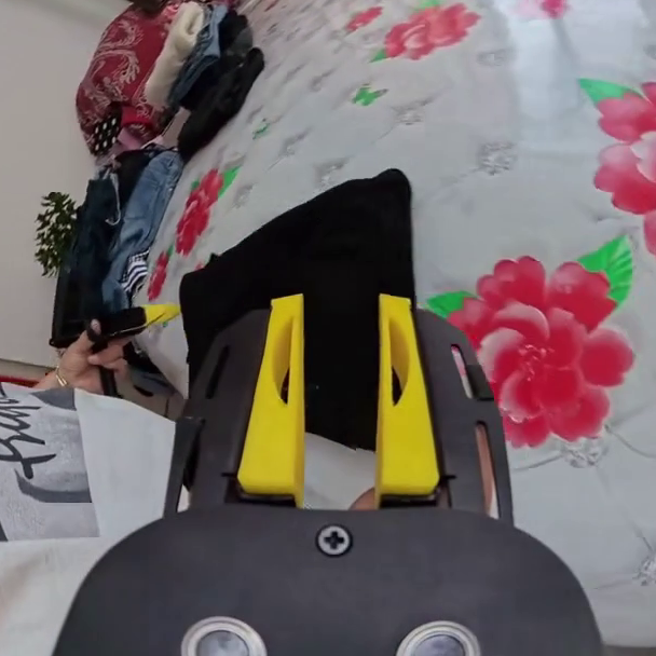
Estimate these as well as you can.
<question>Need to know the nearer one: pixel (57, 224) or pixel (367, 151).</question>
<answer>Pixel (367, 151).</answer>
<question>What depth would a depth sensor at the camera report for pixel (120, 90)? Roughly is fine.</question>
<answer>1005 mm.</answer>
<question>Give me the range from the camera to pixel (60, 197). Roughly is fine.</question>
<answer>996 mm.</answer>
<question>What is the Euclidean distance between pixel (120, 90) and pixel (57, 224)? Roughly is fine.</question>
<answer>755 mm.</answer>
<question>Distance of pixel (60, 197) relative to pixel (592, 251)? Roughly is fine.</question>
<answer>1746 mm.</answer>
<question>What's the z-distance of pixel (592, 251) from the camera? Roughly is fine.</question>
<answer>156 mm.</answer>
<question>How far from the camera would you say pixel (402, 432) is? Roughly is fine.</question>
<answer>71 mm.</answer>
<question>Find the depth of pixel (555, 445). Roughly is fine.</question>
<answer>157 mm.</answer>
